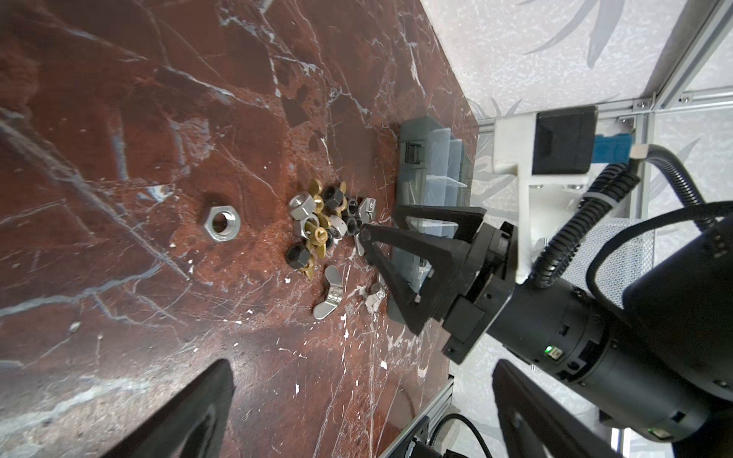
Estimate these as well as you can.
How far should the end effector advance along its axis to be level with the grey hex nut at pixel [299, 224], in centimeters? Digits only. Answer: 15.6
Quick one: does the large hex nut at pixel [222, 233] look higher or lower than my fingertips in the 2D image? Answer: higher
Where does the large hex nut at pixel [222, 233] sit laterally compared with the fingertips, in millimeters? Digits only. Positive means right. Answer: -103
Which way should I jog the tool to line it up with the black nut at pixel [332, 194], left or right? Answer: left
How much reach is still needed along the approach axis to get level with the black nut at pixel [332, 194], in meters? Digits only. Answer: 0.199
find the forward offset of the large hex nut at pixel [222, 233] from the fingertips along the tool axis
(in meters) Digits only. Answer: 0.104
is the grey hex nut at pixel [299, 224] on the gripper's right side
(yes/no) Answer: no
